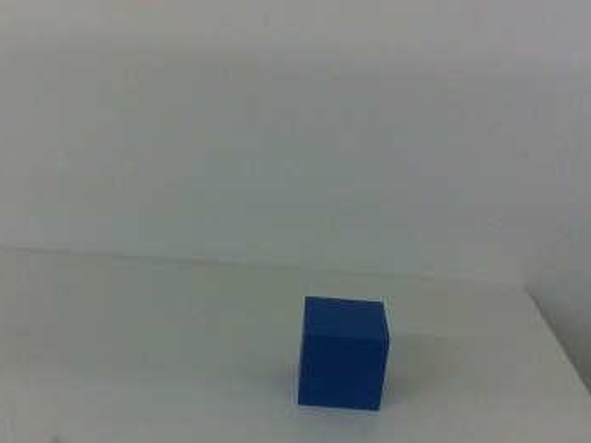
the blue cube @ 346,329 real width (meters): 0.05
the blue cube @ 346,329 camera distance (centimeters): 44
